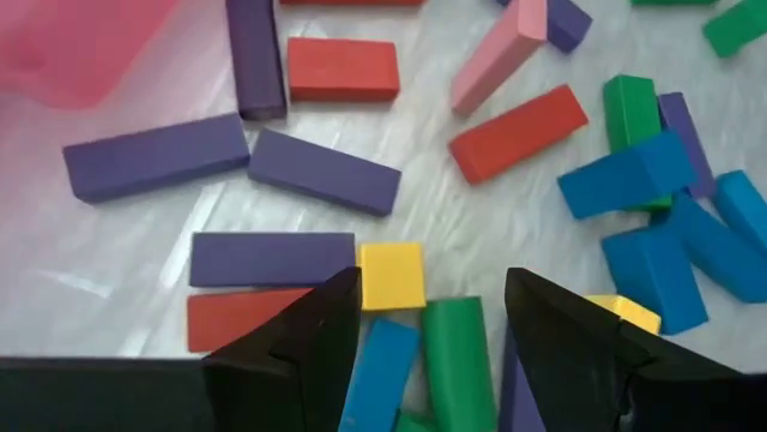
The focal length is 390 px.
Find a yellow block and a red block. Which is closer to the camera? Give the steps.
Yellow block: pixel (390, 262), depth ≈ 18.0 cm
Red block: pixel (542, 121), depth ≈ 23.5 cm
Comparison: 18.0 < 23.5
Closer: yellow block
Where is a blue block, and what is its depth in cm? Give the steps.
Pixel: (642, 173)
Endpoints: (616, 153), (638, 206)
Size in the image = √((638 − 616)² + (206 − 153)²) = 57 px
Physical size ≈ 3.0 cm
Distance from the camera = focal length × physical size / size in the image = 390 × 3.0 / 57 = 20.5 cm
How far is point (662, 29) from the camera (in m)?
0.302
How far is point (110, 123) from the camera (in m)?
0.190
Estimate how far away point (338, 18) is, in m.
0.232
